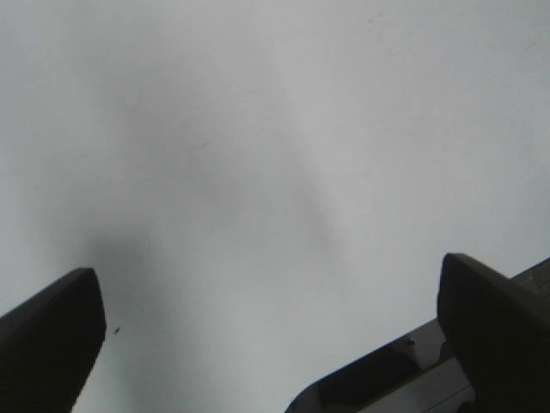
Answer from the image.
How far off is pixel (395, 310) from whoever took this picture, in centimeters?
30.6 cm

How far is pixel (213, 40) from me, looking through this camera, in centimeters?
28.6 cm

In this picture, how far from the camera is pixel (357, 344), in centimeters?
29.6 cm

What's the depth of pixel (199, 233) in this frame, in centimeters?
27.3 cm

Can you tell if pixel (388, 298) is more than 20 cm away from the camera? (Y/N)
Y

